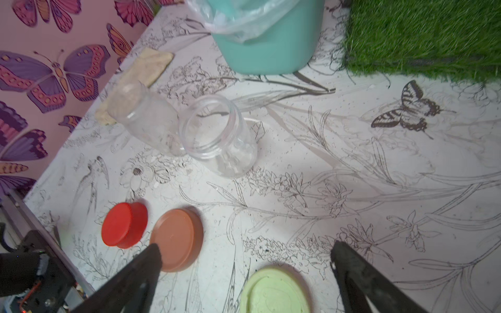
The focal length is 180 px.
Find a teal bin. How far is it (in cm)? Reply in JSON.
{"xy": [279, 52], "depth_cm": 28.4}
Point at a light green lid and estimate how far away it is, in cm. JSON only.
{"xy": [272, 294], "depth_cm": 20.9}
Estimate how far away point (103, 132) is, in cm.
45.9
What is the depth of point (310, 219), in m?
0.23
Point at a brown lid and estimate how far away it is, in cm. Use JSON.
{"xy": [178, 229], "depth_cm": 26.5}
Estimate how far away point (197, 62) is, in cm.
44.6
